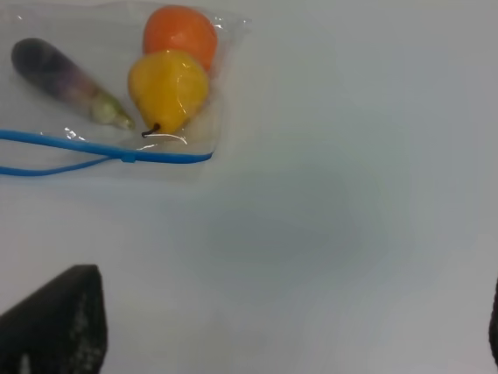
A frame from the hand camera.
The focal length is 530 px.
1. I'm wondering whether the yellow fruit at (168, 81) is less wide than 30 millimeters.
No
2. which of the yellow fruit at (168, 81) and the bag does the camera see from farther away
Reply in plain English.
Of the yellow fruit at (168, 81) and the bag, the more remote from the camera is the bag.
3. Estimate the real-world distance between the yellow fruit at (168, 81) and the bag at (100, 37). Reply in plain English.
The Euclidean distance from the yellow fruit at (168, 81) to the bag at (100, 37) measures 199 millimeters.
